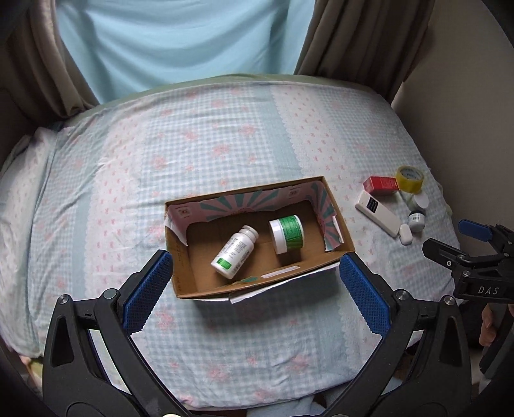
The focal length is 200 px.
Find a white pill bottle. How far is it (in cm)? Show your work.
Location: (234, 252)
Opposite edges: (226, 243), (246, 259)
Span in the image = sqrt((246 - 226)^2 + (259 - 243)^2) = 26 px
Real span: about 4.7 cm
Distance from the camera = focal length * real span / span in the image = 200 * 4.7 / 26 = 36.2 cm
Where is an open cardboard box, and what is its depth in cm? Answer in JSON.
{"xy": [341, 225], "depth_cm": 33.7}
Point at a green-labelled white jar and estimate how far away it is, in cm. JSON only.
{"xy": [287, 233], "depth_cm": 34.6}
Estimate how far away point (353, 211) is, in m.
0.46
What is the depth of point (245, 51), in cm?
68.9
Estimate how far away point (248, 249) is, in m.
0.35
